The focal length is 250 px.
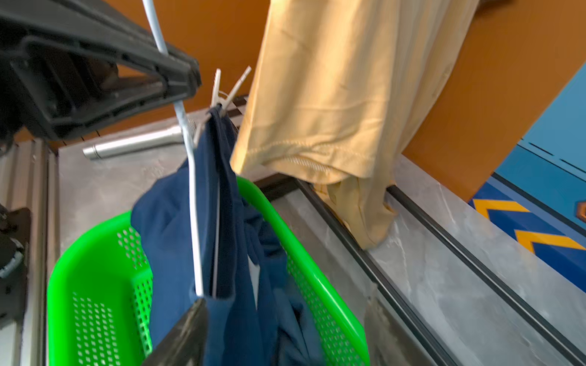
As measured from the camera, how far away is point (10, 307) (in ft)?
1.111

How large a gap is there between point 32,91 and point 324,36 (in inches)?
5.68

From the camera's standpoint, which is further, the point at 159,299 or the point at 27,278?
the point at 27,278

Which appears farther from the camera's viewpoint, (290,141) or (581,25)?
(581,25)

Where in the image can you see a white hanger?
(195, 221)

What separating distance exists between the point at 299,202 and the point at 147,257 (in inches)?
10.95

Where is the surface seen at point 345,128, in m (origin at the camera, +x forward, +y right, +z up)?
(0.181, 0.038, 0.037)

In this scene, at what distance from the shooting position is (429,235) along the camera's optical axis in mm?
476

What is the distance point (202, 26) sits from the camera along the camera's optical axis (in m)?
0.603

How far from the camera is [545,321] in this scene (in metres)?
0.376

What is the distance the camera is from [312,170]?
221 millimetres

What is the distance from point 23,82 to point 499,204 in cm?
67.1

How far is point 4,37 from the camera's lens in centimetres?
9.2

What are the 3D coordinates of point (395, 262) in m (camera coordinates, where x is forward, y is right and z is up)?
(0.437, 0.174, -0.124)

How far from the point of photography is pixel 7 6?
87 mm

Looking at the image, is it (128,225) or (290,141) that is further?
(128,225)

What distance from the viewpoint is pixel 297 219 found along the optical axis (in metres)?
0.476

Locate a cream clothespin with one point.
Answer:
(216, 88)

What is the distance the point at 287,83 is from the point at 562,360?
515 mm
